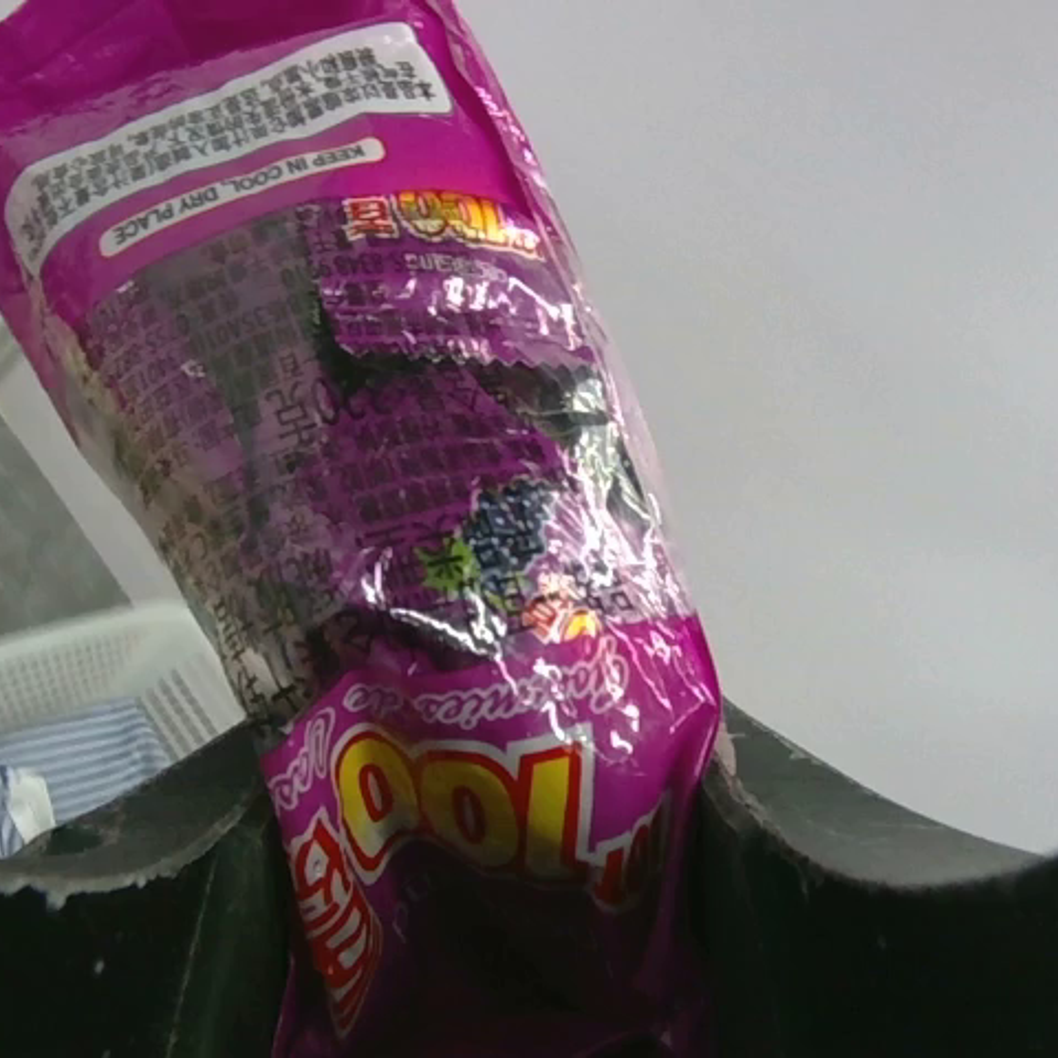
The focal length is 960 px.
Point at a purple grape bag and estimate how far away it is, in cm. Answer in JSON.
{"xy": [234, 177], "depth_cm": 10.3}
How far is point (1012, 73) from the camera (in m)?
0.677
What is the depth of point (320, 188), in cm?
10.3
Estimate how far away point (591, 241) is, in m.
0.786
